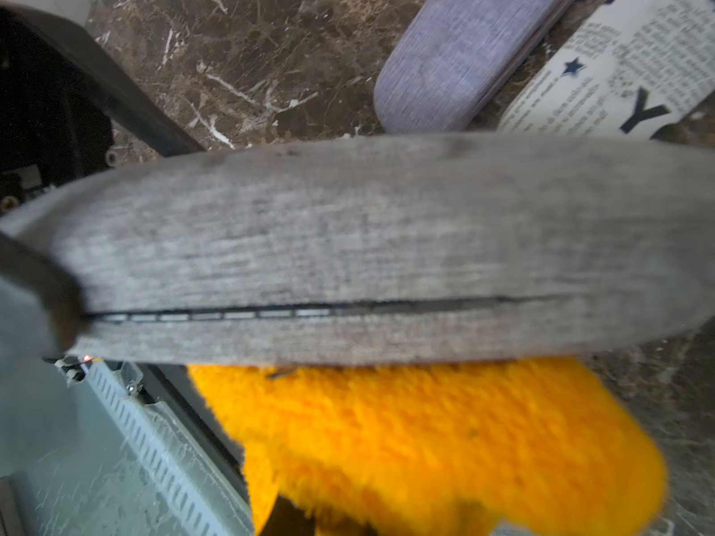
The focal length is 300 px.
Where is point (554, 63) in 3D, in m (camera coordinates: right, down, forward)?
(0.095, -0.093, 0.151)

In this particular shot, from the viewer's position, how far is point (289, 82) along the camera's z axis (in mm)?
259

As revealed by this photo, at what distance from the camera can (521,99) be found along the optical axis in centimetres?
15.8

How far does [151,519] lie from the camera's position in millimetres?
285

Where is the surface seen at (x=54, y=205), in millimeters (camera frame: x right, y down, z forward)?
(-62, -12, 58)

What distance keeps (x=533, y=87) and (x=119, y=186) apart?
0.180 m

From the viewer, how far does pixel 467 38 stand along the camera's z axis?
0.168 m

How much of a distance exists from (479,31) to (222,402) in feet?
0.666

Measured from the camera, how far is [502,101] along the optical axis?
19.2 centimetres

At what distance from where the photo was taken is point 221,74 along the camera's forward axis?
0.967 feet

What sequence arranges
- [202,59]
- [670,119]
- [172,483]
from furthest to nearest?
[202,59]
[172,483]
[670,119]

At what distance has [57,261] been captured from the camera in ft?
0.172

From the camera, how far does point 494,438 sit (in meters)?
0.052

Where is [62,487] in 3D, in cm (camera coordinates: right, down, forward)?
(-36.8, 25.4, 35.4)

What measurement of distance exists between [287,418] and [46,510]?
557 millimetres

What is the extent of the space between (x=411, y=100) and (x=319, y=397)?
0.569 feet

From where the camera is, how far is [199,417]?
27.7cm

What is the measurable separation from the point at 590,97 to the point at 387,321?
0.162 m

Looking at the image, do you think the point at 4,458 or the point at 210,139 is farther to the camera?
the point at 4,458

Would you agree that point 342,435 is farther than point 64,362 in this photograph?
No

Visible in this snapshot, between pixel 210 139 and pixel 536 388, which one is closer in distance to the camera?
pixel 536 388

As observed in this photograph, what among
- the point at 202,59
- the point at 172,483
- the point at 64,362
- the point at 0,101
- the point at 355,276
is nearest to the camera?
the point at 355,276

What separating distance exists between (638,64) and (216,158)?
0.598 ft
